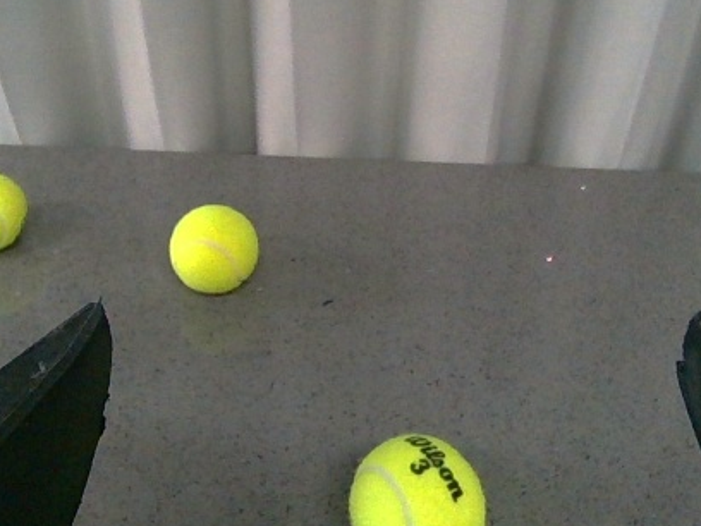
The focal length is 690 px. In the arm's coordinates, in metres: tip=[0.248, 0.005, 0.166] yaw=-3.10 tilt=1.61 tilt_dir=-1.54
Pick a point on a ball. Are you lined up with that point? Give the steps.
Ball: pixel (416, 504)
Spot straight below the gripper: below the image
Error right in the image: about 0.028 m
Error up in the image: about 0.128 m
Image right, in the arm's axes = (cos(yaw), sin(yaw)) = (cos(-3.10), sin(-3.10)) = (-0.999, -0.042)
Image up, in the arm's axes = (-sin(yaw), cos(yaw)) = (0.042, -0.999)
Move = error right * image right + error up * image up = 0.028 * (-0.999, -0.042) + 0.128 * (0.042, -0.999) = (-0.023, -0.129) m
New position = tip + move = (0.248, 0.005) + (-0.023, -0.129) = (0.225, -0.124) m
Distance to move = sqrt((-0.023)^2 + (-0.129)^2) = 0.131 m
Lined up (within 0.02 m)? 0.131 >= 0.02, so no
